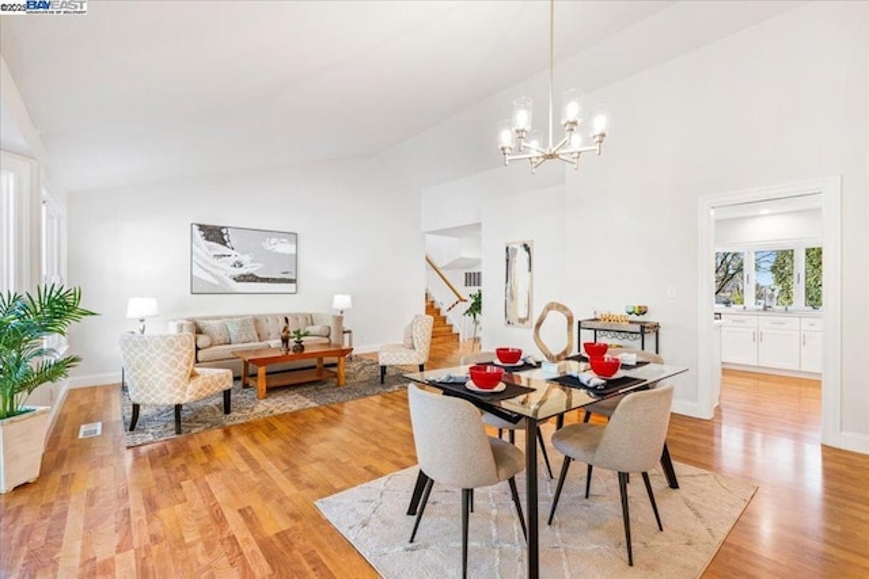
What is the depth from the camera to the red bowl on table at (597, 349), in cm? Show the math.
Edge pixels: (583, 350), (608, 348)
Actual size parallel to the image plane: about 14.9 cm
Apparent size = sqrt((608 - 583)^2 + (350 - 348)^2) = 25 px
Focal length: about 410 px
Distance = focal length * actual size / apparent size = 410 * 14.9 / 25 = 244.4 cm
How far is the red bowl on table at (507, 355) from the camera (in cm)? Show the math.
Edge pixels: (495, 354), (522, 356)
Actual size parallel to the image plane: about 17.4 cm
Apparent size = sqrt((522 - 495)^2 + (356 - 354)^2) = 27 px
Distance = focal length * actual size / apparent size = 410 * 17.4 / 27 = 264.2 cm
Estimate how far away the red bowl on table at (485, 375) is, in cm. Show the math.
Edge pixels: (468, 374), (503, 374)
Actual size parallel to the image plane: about 17.4 cm
Apparent size = 503 - 468 = 35 px
Distance = focal length * actual size / apparent size = 410 * 17.4 / 35 = 203.8 cm
